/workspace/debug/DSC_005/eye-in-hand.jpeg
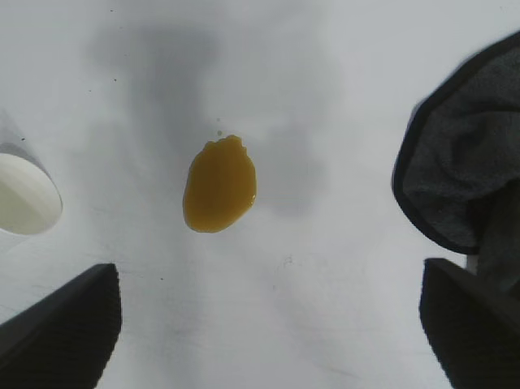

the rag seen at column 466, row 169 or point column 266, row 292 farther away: point column 266, row 292
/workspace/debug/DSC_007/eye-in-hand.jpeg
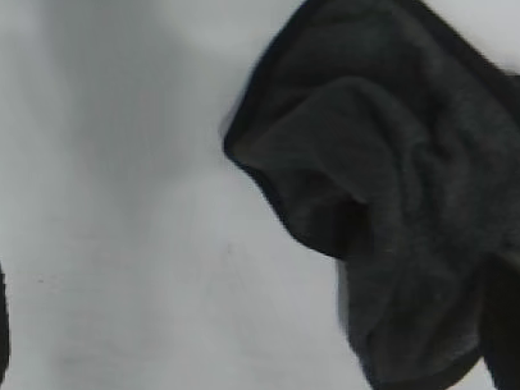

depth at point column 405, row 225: 0.284 m
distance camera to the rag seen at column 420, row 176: 0.279 m
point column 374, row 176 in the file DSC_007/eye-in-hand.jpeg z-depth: 0.284 m
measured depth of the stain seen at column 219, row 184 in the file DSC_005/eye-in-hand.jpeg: 0.299 m
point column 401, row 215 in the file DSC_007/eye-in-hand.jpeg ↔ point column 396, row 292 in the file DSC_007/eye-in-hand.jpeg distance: 0.034 m
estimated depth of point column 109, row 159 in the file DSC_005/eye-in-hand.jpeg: 0.340 m
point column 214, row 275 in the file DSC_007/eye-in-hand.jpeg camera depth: 0.313 m
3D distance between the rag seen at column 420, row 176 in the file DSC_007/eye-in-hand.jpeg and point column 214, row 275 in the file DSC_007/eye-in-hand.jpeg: 0.105 m
